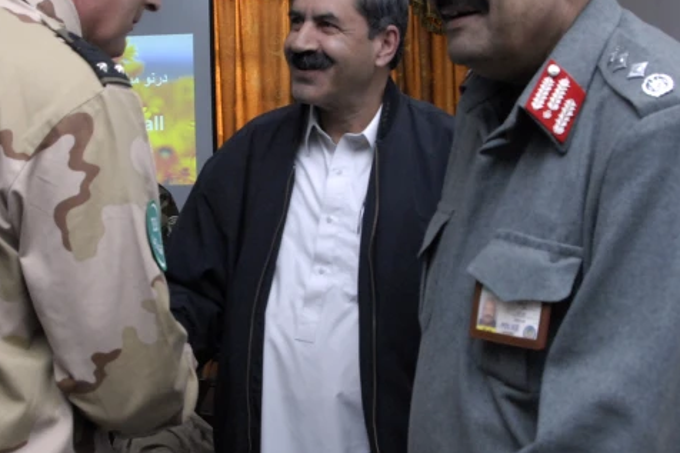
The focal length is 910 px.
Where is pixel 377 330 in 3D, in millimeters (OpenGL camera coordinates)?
(67, -186, -1659)

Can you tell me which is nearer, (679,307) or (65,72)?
(679,307)

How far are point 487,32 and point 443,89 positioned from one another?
5.00 m

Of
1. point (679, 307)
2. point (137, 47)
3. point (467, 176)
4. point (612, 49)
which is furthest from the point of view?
point (137, 47)

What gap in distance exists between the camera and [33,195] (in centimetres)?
101

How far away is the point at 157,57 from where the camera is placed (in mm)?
5634

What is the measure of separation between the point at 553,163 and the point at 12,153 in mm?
590

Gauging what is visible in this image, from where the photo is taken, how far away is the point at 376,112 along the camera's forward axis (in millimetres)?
1902

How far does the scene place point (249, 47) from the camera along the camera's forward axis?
590 centimetres

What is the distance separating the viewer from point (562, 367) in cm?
88

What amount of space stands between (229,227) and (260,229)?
0.07 meters

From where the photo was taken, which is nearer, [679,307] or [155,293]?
[679,307]

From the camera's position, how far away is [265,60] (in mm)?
5899

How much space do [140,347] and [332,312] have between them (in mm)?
651

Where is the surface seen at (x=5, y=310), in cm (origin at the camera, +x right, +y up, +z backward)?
(-39, -10, -104)

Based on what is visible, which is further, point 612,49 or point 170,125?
point 170,125

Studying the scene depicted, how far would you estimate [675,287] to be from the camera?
83 cm

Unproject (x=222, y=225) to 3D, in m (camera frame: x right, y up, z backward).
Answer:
(-0.23, 0.00, -1.80)

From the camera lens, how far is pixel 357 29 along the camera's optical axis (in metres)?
1.93

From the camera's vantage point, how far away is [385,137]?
1803 millimetres

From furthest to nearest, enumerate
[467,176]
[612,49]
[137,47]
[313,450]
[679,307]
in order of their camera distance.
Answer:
[137,47]
[313,450]
[467,176]
[612,49]
[679,307]

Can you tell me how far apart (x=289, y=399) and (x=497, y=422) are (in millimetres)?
798

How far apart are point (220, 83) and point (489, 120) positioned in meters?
4.87
